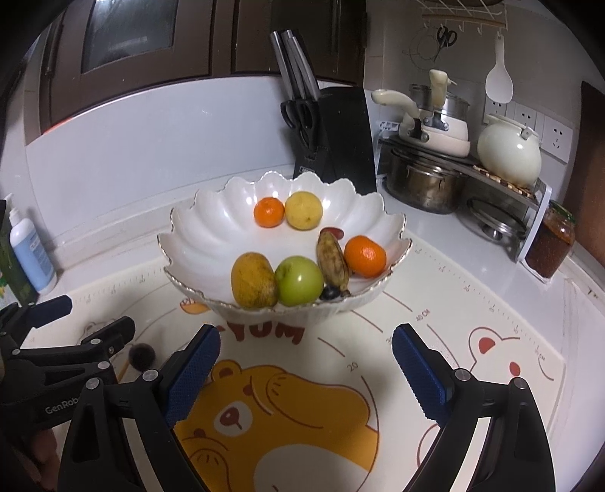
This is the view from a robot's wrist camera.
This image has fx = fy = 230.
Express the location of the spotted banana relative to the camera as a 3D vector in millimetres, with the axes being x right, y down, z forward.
(29, 3, 249)
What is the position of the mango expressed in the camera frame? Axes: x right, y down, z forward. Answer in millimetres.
(-43, 17, 193)
